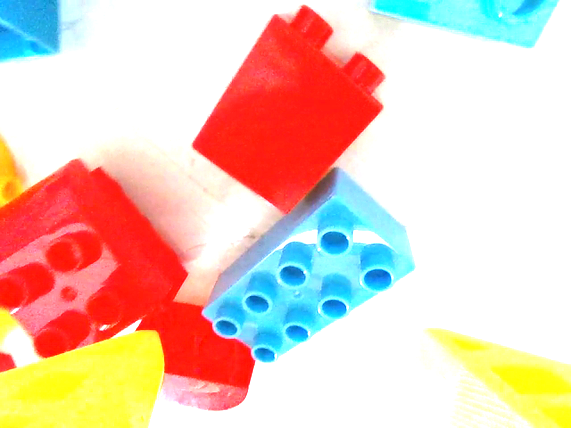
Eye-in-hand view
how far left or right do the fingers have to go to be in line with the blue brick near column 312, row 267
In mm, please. right: 7
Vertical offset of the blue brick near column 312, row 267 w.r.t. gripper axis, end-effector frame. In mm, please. up: 15
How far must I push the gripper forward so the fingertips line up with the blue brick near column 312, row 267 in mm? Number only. 15
